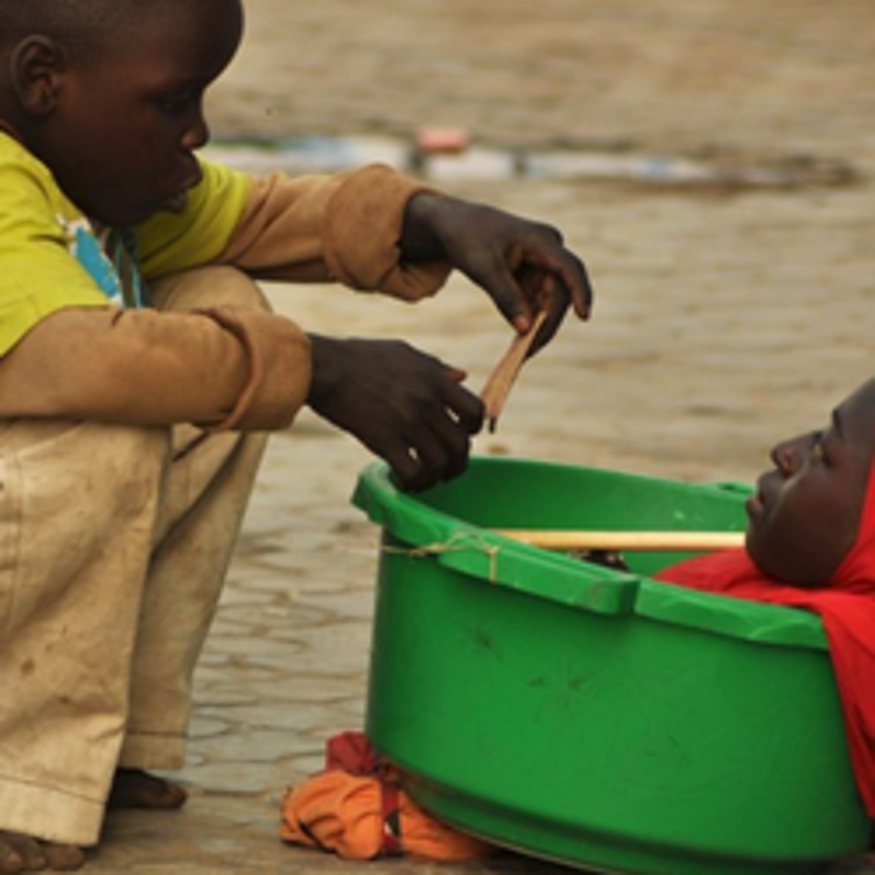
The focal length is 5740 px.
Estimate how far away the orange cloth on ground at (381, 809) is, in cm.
679.3
